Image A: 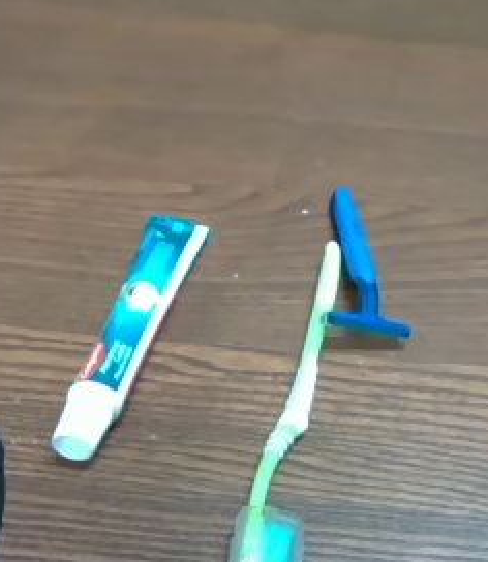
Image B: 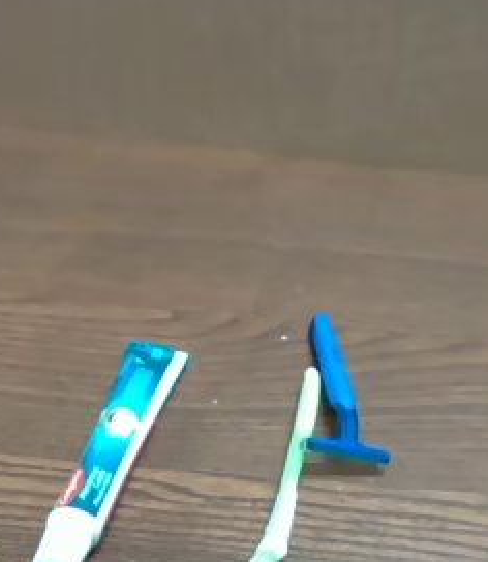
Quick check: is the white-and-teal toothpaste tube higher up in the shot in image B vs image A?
No
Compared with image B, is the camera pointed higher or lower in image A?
Lower
